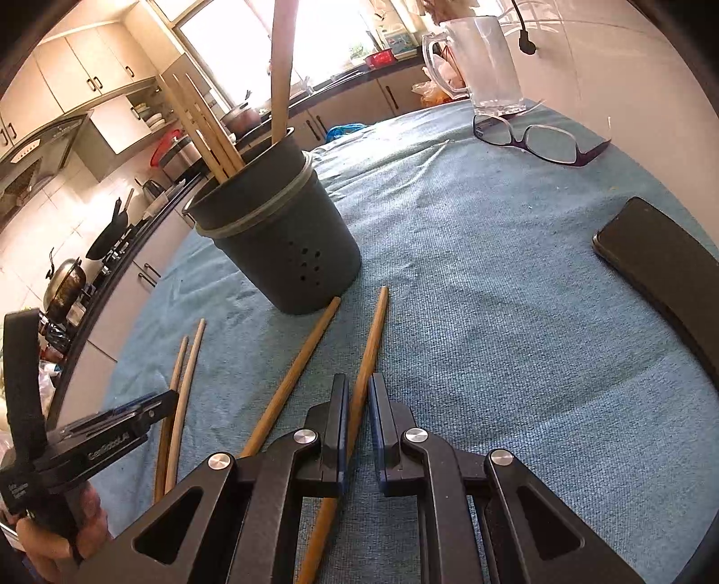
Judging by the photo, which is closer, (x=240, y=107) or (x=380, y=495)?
(x=380, y=495)

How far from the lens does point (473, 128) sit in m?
0.239

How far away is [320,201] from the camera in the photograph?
5.81 inches

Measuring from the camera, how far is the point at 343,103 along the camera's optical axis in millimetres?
1039

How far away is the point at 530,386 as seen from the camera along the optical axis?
0.095 metres

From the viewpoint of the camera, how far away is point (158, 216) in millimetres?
1001

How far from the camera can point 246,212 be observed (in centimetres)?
12.2

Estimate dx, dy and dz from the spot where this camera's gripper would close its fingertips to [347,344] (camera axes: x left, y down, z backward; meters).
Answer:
(0.005, -0.018, -0.023)

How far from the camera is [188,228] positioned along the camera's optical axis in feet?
3.833

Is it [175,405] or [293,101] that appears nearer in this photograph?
[175,405]

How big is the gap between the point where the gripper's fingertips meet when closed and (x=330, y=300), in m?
0.066

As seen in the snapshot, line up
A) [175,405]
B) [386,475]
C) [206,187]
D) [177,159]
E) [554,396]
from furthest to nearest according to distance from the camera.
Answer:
1. [177,159]
2. [175,405]
3. [206,187]
4. [554,396]
5. [386,475]

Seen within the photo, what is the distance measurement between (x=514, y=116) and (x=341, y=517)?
42.1cm

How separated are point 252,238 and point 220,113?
2.079 m

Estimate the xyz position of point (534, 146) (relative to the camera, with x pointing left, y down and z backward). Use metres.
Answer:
(-0.171, -0.156, -0.187)

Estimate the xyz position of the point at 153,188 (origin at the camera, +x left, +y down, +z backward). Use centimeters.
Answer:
(132.7, -80.5, -132.8)

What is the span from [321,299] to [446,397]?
9.8 cm

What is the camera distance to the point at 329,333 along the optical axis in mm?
163

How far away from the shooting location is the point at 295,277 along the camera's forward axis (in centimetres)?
15.7

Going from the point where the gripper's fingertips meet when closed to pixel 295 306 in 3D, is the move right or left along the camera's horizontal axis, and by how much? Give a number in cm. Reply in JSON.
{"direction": "left", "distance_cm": 3.9}

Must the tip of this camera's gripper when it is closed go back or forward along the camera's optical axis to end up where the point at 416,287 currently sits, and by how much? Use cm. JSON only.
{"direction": "forward", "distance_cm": 2.5}

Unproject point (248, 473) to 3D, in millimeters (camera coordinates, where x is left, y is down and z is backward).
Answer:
(30, 46, -64)

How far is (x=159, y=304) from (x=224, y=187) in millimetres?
346

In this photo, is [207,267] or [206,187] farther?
[207,267]

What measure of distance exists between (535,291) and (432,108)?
0.415 m

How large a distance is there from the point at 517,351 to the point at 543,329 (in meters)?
0.017

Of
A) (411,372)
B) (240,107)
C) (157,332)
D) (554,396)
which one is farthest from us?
(240,107)
